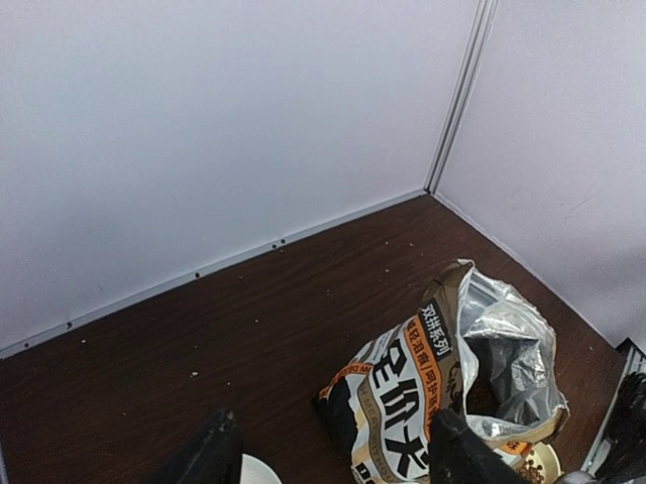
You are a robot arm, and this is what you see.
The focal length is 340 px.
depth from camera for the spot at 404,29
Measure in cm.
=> 56.1
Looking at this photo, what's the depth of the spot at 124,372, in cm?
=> 43.6
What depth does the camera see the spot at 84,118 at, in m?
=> 0.338
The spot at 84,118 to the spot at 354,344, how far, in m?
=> 0.524
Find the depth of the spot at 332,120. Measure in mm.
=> 611
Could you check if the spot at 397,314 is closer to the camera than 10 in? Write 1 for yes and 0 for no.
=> 0
